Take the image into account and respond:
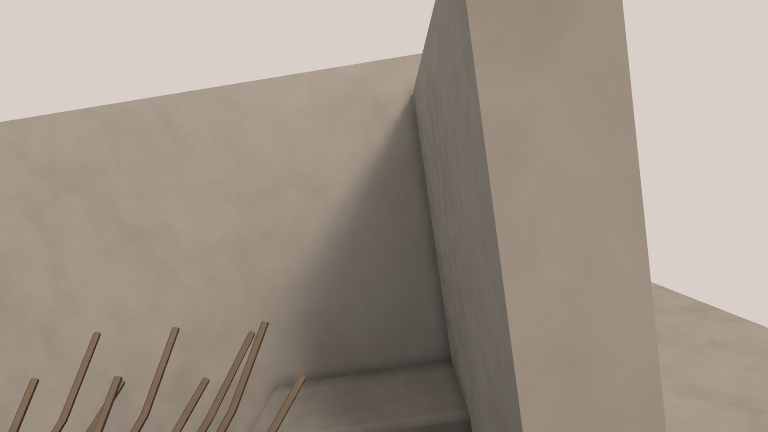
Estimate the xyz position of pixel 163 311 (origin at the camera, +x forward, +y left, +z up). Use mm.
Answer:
(1246, 661, -286)

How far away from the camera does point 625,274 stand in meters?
0.43

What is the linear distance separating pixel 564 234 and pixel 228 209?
101.8 centimetres

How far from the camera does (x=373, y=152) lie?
119.5 cm

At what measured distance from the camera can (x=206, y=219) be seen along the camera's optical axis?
1220 mm

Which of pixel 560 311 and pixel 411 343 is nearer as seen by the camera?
pixel 560 311

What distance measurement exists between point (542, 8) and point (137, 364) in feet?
4.61

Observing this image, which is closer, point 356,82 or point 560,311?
point 560,311

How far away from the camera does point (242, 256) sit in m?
1.23

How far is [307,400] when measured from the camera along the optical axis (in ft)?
3.75

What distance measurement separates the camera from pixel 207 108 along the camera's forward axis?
3.911 ft

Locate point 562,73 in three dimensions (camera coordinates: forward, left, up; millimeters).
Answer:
(411, -177, 141)

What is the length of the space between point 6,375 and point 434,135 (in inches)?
58.35

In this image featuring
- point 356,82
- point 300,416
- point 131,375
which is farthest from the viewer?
point 131,375

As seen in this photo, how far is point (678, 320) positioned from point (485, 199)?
2478mm

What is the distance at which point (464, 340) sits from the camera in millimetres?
848

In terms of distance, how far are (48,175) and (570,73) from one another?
141.8 centimetres

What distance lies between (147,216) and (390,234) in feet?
2.35

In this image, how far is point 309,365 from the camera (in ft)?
4.11

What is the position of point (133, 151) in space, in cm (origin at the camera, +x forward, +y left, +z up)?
(120.6, 72.7, 18.7)

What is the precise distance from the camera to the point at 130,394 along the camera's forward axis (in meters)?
1.27

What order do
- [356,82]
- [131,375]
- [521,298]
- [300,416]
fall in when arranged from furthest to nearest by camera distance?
[131,375], [356,82], [300,416], [521,298]

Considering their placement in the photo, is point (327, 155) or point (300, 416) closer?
point (300, 416)
